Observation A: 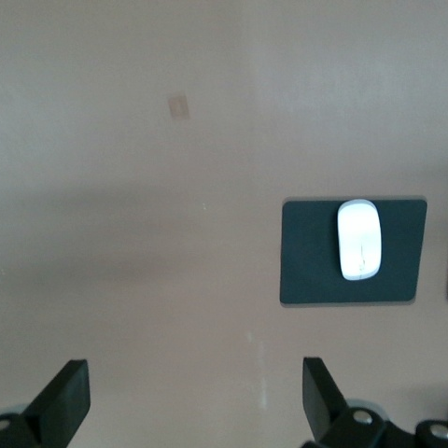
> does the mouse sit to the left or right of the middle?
right
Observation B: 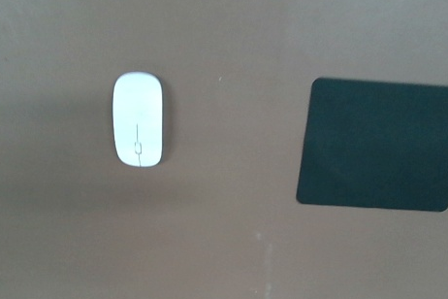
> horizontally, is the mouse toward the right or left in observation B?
left
